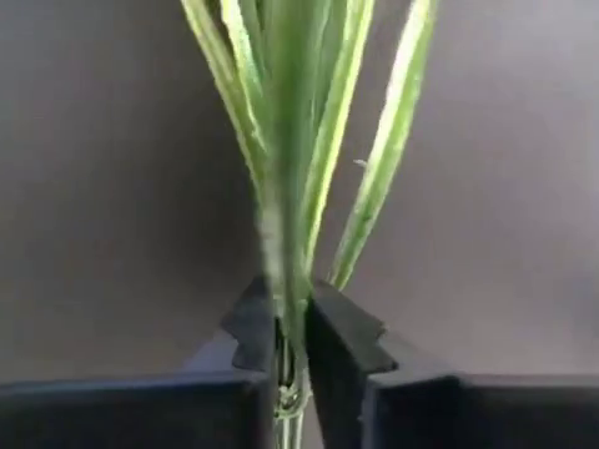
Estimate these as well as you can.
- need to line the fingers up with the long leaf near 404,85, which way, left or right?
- Right
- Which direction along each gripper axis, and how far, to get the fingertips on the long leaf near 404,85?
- Right 30 millimetres, then up 52 millimetres, then forward 26 millimetres
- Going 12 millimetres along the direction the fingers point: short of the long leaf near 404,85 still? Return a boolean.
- True
